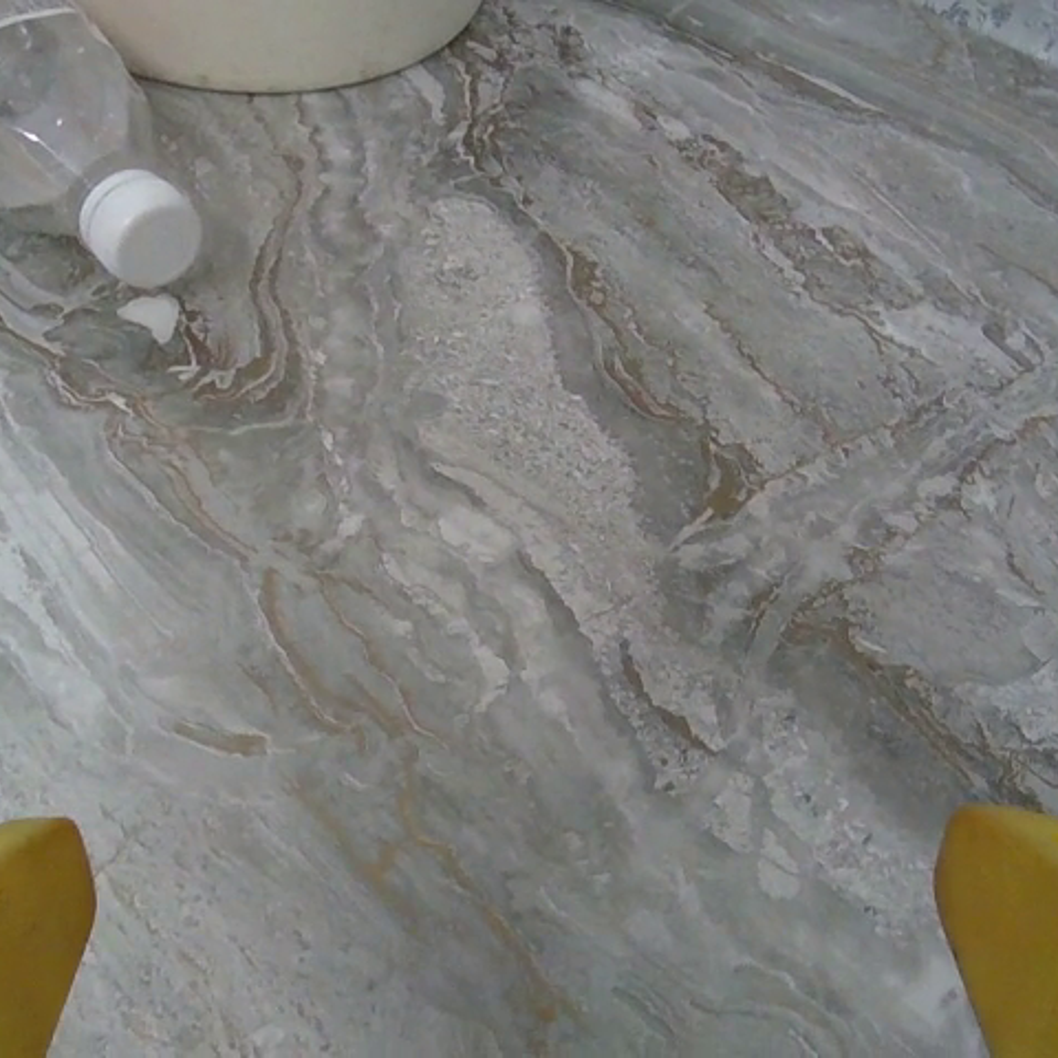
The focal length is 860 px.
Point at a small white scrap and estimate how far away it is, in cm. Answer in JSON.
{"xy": [159, 314], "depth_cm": 28.7}
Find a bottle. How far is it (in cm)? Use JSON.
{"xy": [12, 89], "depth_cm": 25.6}
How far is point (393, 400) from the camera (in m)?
0.282
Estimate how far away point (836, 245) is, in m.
0.350
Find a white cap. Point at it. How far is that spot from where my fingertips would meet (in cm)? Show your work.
Where the fingertips would meet: at (517, 855), depth ≈ 9.3 cm
White cap: at (139, 225), depth ≈ 24.9 cm
Forward = object depth − fingertip depth = 24.9 − 9.3 = 15.6 cm
Right of the fingertips ≈ -10.8 cm
Down from the fingertips ≈ -12.4 cm
Total distance = √(forward² + right² + down²) = √(15.6² + (-10.8)² + (-12.4)²) = 22.7 cm
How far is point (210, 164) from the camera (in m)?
0.326
